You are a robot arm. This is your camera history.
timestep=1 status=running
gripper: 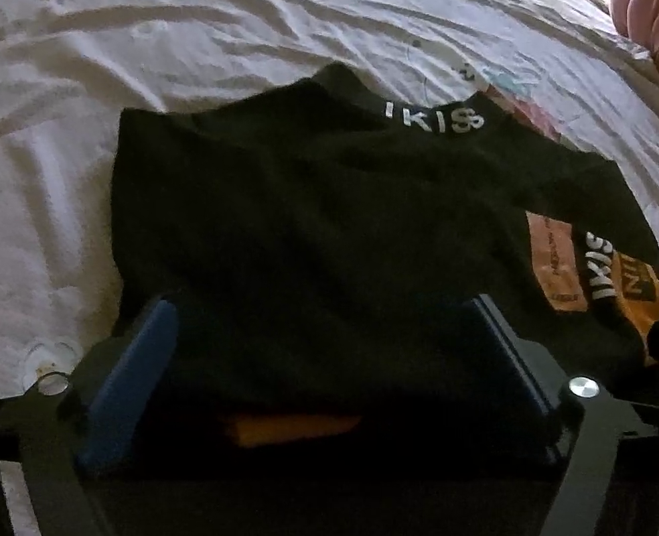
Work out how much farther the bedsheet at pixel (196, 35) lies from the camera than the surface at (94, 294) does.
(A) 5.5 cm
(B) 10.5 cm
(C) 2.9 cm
(B)
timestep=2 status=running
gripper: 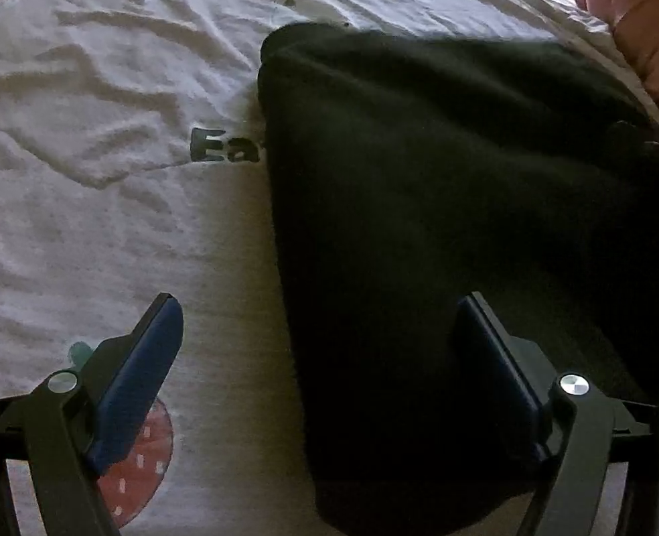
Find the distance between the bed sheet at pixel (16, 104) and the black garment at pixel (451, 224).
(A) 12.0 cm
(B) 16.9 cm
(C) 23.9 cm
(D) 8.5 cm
(C)
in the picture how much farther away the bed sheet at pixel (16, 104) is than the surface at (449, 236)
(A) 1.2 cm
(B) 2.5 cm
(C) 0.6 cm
(B)
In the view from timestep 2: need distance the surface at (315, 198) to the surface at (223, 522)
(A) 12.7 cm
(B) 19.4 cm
(A)
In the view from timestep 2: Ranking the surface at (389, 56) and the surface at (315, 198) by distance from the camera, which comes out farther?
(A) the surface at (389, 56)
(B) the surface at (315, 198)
(A)
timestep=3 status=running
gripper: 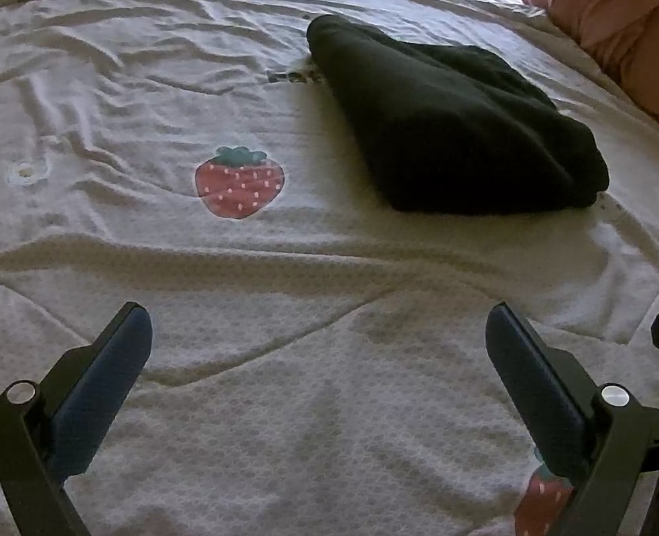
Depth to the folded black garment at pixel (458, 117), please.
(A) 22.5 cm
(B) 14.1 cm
(A)
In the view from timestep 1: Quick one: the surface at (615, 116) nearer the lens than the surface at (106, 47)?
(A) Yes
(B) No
(B)
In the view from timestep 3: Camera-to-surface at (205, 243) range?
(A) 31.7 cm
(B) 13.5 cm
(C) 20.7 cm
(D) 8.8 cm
(C)
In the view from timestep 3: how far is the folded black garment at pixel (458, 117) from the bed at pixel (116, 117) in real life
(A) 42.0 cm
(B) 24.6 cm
(B)
